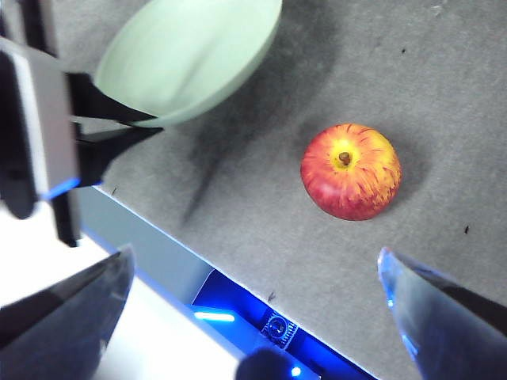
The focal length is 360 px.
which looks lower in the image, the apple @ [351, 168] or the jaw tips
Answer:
the jaw tips
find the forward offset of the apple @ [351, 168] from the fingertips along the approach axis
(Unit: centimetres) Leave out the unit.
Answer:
12.3
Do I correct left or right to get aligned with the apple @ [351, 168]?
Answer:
right
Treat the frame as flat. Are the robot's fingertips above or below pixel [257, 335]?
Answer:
above
